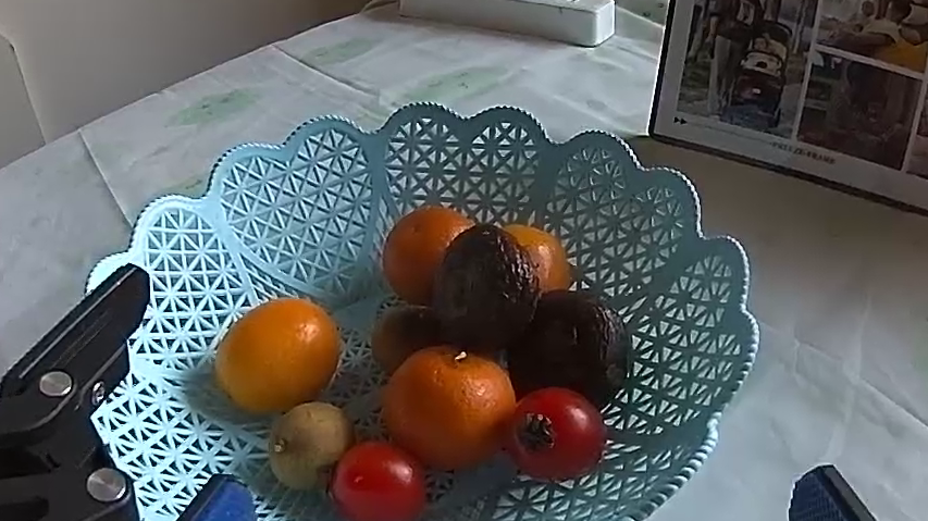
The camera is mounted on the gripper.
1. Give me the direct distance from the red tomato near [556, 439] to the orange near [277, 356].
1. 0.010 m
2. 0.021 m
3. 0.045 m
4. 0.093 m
4.
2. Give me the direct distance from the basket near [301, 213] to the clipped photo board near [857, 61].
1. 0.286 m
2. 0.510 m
1.
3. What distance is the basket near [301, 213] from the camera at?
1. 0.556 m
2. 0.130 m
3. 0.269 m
3.
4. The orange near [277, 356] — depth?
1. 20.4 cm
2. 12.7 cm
1.
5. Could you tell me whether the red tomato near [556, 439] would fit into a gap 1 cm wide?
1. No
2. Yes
1.
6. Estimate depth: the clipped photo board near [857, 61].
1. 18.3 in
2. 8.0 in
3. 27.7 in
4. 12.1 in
4.
